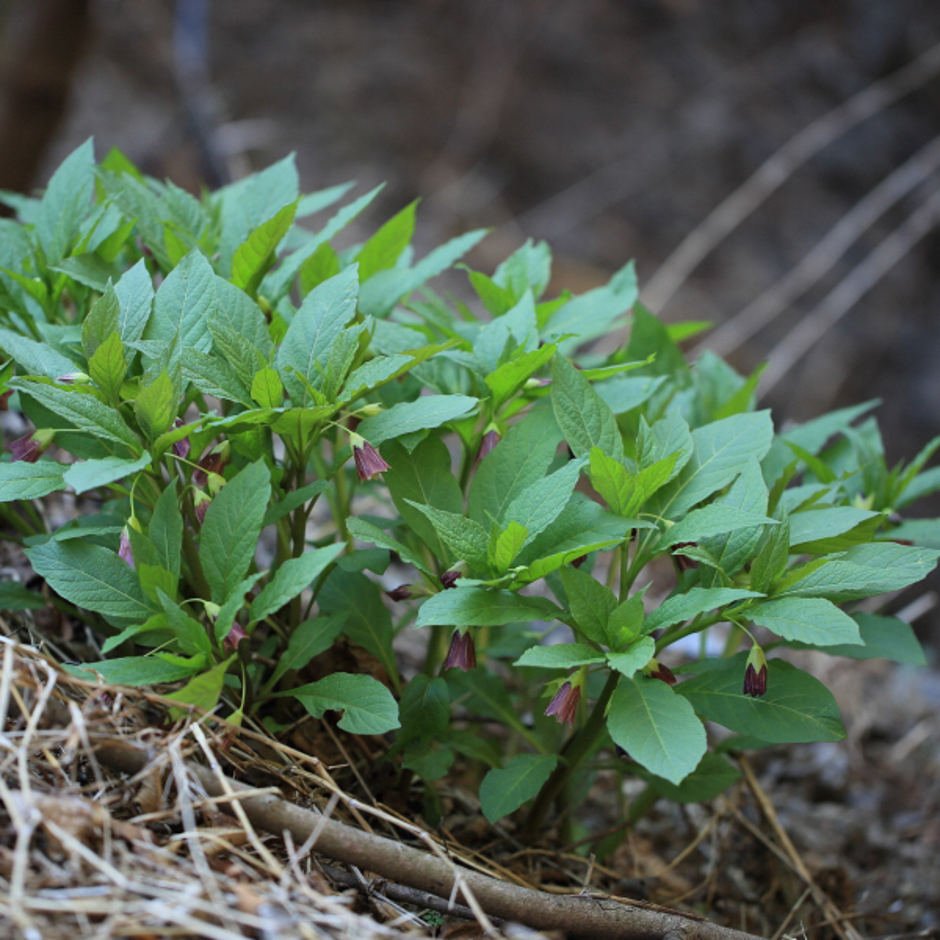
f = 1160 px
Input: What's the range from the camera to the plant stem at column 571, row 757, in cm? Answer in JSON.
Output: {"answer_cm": 62.6}
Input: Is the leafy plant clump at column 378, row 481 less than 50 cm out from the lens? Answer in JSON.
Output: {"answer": false}
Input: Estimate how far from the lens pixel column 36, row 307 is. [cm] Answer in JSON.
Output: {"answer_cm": 65.1}
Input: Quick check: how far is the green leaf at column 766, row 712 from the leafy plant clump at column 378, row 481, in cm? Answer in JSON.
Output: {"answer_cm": 22.9}
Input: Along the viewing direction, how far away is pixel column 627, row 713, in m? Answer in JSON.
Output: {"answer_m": 0.536}
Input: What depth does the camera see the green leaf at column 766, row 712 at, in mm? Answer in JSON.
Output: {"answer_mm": 566}
